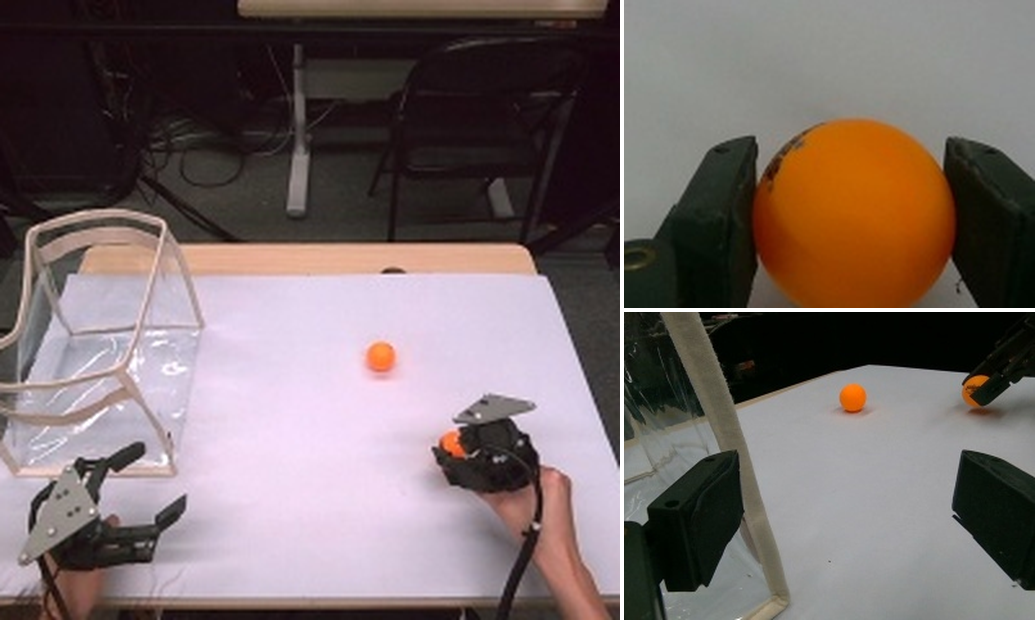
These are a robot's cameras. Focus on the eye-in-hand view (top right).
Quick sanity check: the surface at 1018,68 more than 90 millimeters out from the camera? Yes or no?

yes

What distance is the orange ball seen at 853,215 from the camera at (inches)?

around 2.9 inches

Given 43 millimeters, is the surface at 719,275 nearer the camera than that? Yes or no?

no

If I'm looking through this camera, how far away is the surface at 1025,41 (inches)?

around 6.3 inches

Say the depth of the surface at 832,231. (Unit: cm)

around 7.4 centimeters

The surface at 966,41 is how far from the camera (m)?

around 0.156 meters

